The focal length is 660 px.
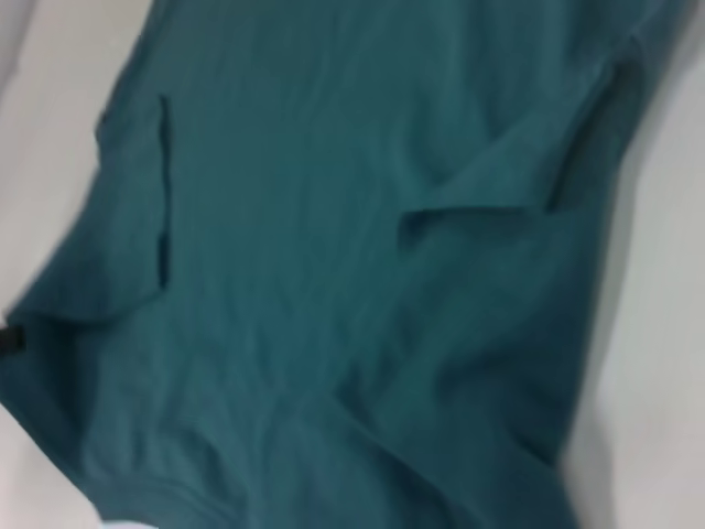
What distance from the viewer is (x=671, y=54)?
0.933 ft

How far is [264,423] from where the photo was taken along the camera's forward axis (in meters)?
0.370

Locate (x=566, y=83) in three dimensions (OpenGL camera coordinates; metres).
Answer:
(0.095, 0.084, -0.309)

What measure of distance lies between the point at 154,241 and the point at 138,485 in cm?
17.5

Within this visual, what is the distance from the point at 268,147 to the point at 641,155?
0.251m

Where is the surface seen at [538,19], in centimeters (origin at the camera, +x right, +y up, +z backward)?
(8.9, 12.3, -33.4)

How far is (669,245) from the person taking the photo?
0.261 metres

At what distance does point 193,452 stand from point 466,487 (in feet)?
0.645

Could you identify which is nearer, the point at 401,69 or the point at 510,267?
the point at 510,267

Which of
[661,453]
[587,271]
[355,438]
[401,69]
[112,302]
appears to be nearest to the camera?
[661,453]

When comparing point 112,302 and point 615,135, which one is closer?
point 615,135

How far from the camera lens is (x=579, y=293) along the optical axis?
27.2cm

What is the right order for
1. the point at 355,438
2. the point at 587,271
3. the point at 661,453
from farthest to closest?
the point at 355,438 > the point at 587,271 > the point at 661,453

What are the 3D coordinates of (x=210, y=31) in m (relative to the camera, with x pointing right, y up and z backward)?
(-0.122, 0.194, -0.553)

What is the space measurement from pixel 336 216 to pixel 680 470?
0.722 feet

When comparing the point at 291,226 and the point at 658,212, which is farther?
the point at 291,226

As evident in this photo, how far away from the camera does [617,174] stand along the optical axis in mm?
283

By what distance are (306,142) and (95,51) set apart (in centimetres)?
40.2

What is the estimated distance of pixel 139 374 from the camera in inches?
18.22

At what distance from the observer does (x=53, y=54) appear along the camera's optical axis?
0.792 m

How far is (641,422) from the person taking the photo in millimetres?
248

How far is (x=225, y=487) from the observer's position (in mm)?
374

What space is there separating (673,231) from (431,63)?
171 millimetres
